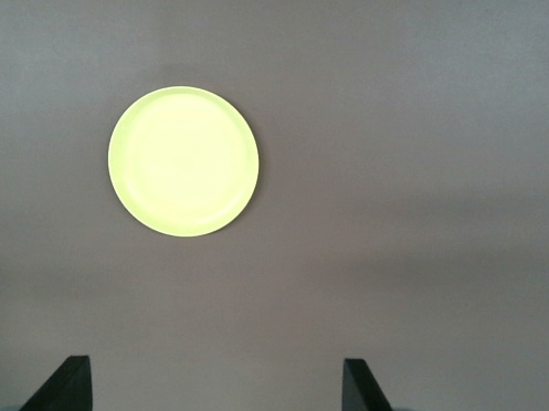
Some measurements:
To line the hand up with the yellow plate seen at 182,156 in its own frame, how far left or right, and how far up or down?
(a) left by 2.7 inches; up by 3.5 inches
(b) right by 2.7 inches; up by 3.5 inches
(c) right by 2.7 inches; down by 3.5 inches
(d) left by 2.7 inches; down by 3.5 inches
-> (a)
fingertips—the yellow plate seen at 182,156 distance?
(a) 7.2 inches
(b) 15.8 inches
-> (b)
